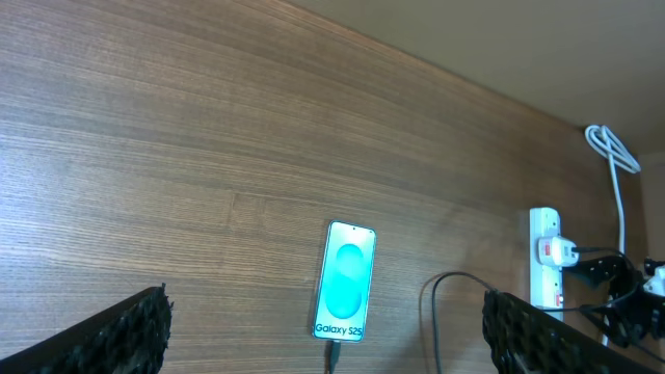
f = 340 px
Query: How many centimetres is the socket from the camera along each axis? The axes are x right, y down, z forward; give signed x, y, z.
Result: 36.8, 17.1, 57.6
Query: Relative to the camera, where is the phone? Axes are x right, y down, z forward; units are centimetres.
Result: 1.3, 14.3, 42.9
